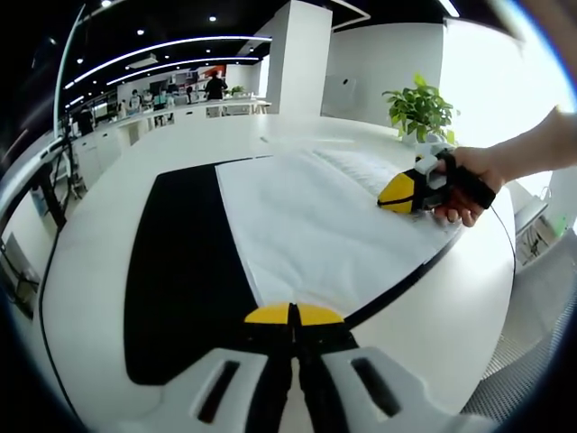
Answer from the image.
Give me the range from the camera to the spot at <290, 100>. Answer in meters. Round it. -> ~2.5 metres.
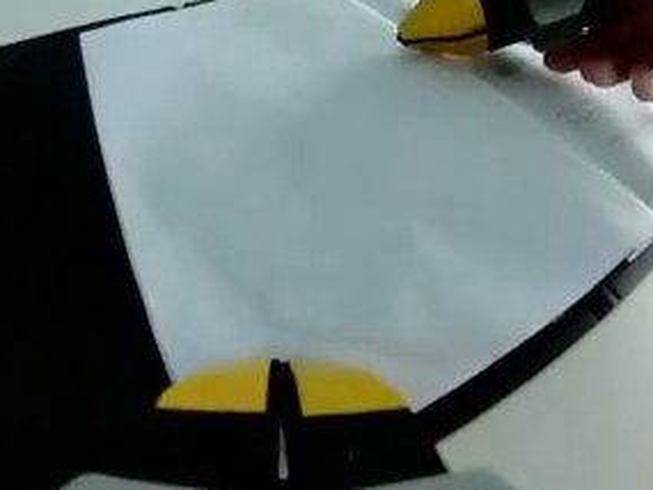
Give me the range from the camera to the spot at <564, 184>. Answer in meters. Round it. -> ~0.2 metres.
